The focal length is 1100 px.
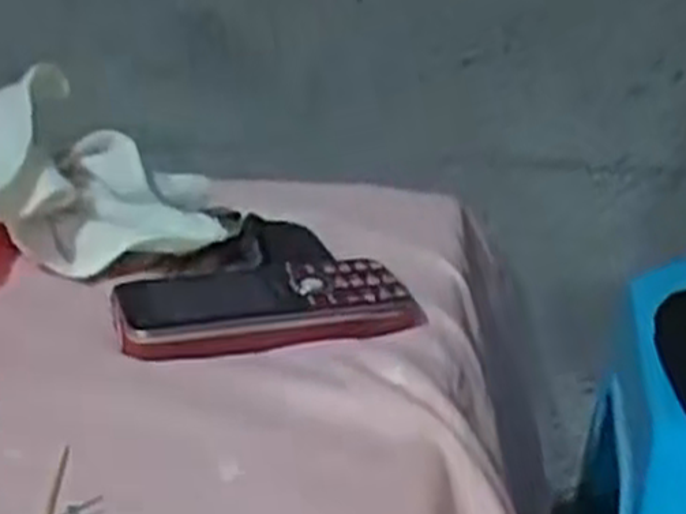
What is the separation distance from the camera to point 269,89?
908mm

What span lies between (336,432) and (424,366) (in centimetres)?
6.2

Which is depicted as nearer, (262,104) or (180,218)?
(180,218)

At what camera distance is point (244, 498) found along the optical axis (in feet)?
1.173

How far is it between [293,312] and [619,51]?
51.5cm

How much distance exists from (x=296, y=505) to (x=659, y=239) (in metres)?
0.641

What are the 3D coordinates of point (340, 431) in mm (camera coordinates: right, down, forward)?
(-1, 62, 392)

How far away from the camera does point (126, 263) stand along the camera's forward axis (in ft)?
1.674

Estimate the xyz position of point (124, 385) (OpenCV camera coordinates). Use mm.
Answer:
(-82, 48, 413)

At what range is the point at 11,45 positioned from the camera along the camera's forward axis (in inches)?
31.19

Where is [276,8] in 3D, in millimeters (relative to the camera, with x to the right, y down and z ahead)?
(-44, -164, 727)

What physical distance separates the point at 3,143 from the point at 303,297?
18.5cm

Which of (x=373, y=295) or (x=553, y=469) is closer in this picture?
(x=373, y=295)

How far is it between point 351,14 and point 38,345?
42.5 cm

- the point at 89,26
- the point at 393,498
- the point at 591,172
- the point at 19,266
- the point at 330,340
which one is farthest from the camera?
the point at 591,172

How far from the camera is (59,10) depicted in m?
0.717

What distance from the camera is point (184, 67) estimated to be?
2.648 ft

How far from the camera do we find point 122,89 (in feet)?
2.781

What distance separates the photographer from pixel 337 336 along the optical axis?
45.3 cm

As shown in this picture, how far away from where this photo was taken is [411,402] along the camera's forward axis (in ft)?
1.330

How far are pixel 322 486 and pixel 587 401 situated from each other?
2.122ft

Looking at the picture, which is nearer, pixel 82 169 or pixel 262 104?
pixel 82 169

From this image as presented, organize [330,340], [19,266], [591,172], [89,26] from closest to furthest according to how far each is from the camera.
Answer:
1. [330,340]
2. [19,266]
3. [89,26]
4. [591,172]
